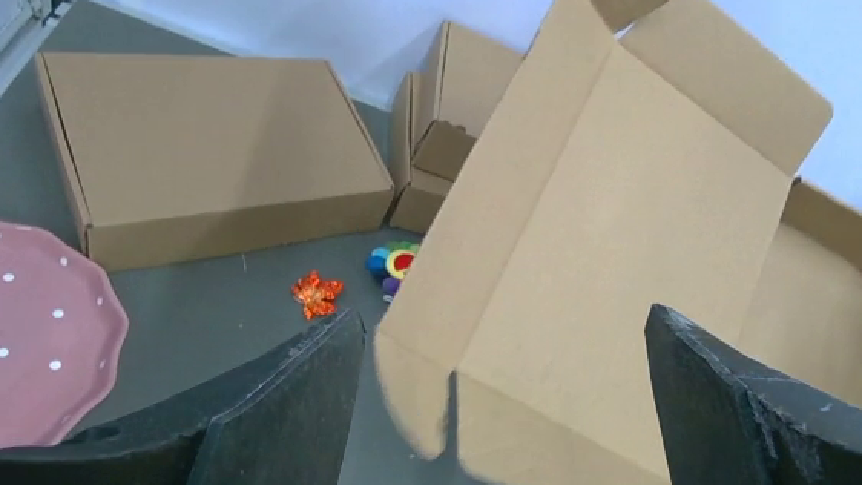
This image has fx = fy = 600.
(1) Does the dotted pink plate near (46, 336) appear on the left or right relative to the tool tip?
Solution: Confirmed: left.
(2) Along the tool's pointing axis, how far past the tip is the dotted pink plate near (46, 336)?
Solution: 13.9 centimetres.
